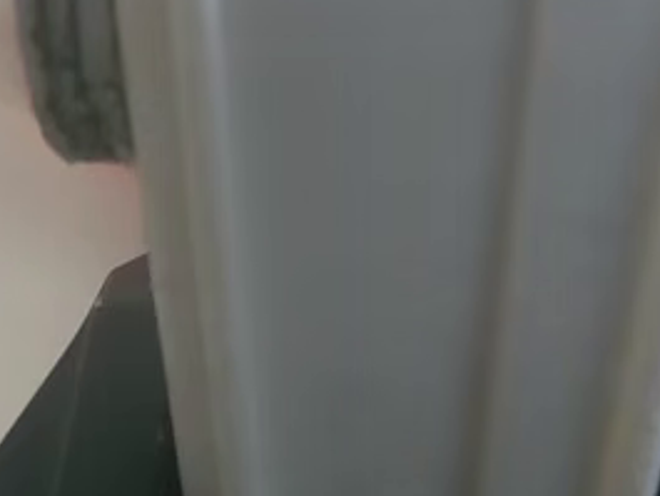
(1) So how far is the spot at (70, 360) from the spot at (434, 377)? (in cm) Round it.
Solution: My estimate is 3 centimetres.
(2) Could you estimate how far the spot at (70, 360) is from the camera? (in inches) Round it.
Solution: That's 3 inches.
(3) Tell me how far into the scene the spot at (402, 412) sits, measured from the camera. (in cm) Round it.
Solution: I'd estimate 6 centimetres.
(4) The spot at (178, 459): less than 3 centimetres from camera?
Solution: no
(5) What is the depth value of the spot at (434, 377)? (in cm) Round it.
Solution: Somewhere near 6 centimetres.
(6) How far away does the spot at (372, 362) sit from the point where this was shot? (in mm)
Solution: Roughly 58 millimetres from the viewpoint.
